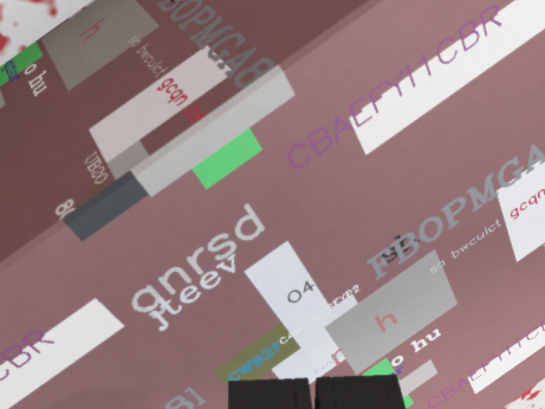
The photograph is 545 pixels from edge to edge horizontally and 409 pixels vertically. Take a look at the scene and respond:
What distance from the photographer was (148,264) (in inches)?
4.13

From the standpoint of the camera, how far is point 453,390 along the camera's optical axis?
16.2 cm

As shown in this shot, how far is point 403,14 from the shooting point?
0.332 feet

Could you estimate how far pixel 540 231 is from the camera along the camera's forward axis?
14.3 cm

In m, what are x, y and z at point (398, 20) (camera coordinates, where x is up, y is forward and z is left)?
(0.025, 0.101, -0.017)

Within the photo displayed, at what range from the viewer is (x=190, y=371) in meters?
0.121

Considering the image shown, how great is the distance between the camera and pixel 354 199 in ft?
0.381

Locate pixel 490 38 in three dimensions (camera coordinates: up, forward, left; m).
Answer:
(0.025, 0.110, -0.032)

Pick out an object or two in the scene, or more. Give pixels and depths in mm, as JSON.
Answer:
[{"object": "box", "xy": [237, 220], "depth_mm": 108}]

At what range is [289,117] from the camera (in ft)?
0.335

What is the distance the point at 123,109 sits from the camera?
0.107m
